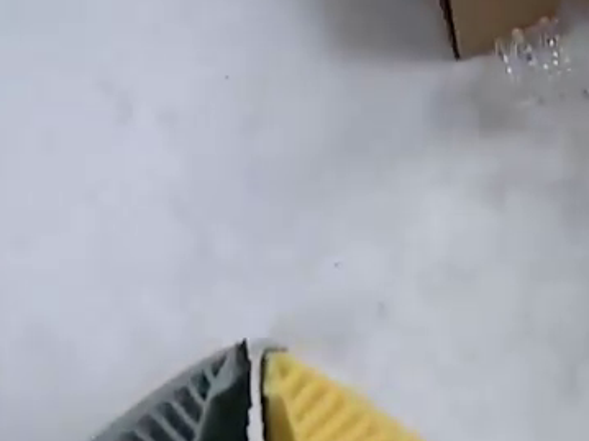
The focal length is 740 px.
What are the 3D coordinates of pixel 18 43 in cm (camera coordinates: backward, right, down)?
(-23.7, -8.8, -5.7)

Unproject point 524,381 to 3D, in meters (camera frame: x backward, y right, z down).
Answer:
(-0.159, 0.049, 0.034)

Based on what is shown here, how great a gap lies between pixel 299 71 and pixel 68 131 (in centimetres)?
7.2

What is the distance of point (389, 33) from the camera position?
204mm

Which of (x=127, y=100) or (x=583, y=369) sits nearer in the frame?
(x=583, y=369)

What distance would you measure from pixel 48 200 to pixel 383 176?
9.6 centimetres

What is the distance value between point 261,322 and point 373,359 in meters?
0.029

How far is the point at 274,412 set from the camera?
12.2 cm

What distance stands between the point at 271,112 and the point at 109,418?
90 mm

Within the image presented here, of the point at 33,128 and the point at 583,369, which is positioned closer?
the point at 583,369

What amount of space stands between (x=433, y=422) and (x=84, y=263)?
3.98 inches

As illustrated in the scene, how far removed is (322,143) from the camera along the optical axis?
0.640 feet

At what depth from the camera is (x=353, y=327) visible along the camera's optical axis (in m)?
0.174

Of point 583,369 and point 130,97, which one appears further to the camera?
point 130,97

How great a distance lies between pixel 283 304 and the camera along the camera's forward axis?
18.1cm

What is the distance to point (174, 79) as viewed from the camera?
218mm

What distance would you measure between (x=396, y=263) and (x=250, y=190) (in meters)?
0.044

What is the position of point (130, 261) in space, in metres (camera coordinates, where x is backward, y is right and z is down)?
(-0.197, -0.044, 0.011)

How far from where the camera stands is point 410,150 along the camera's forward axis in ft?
0.612

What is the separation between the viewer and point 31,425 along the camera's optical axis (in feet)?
0.609

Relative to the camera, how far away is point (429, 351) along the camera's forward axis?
0.548 feet
